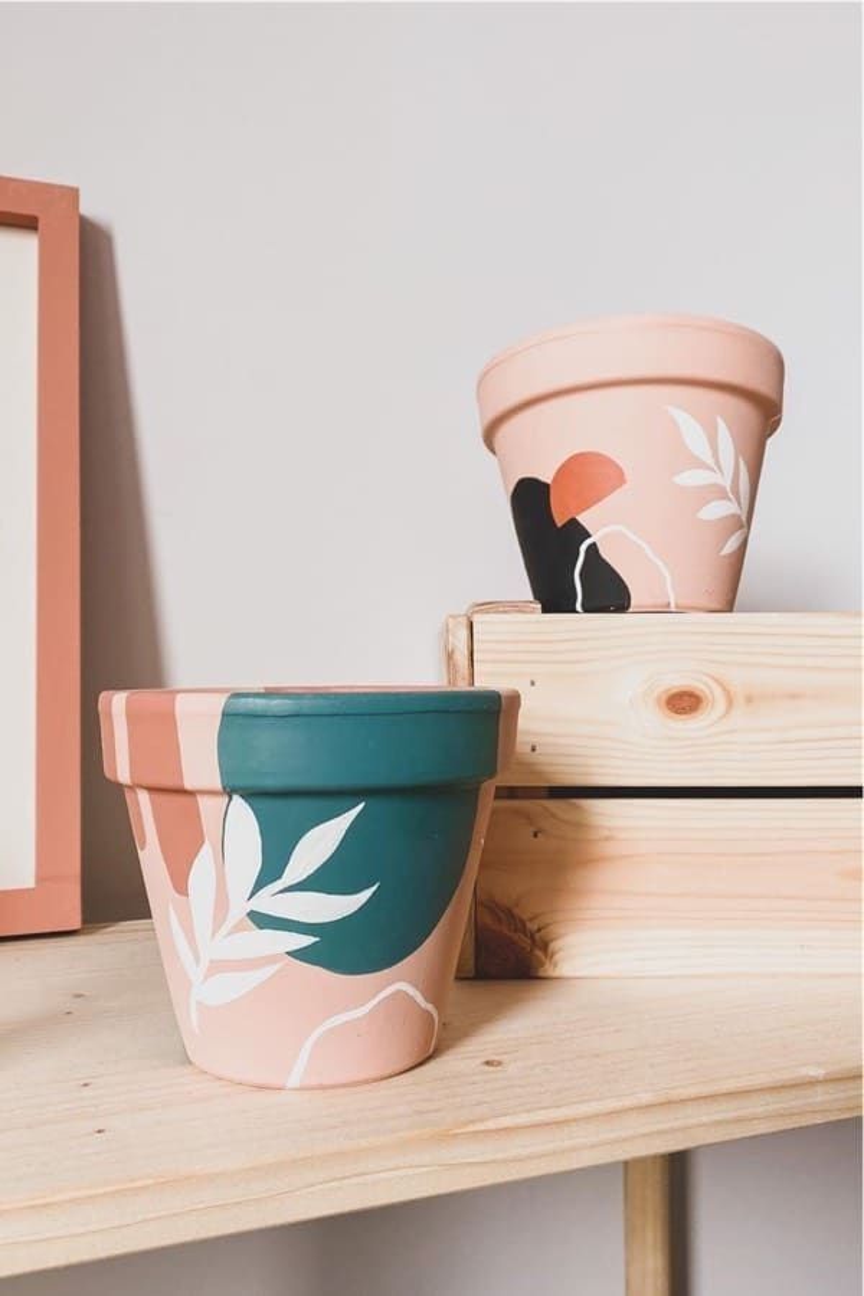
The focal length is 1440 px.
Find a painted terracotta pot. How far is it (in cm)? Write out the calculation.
Position in the image: (307, 864)
Endpoints: (307, 1086), (310, 691)
Apparent size = sqrt((310 - 307)**2 + (1086 - 691)**2) = 395 px
True size ~ 14.6 cm
Distance = focal length * true size / apparent size = 1440 * 14.6 / 395 = 53.2 cm
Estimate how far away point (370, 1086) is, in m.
0.54
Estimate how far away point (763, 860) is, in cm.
66.8
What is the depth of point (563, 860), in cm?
66.5
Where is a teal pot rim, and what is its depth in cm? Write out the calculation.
Position in the image: (307, 738)
Endpoints: (102, 740), (514, 735)
Apparent size = sqrt((514 - 102)**2 + (740 - 735)**2) = 412 px
True size ~ 15.0 cm
Distance = focal length * true size / apparent size = 1440 * 15.0 / 412 = 52.4 cm
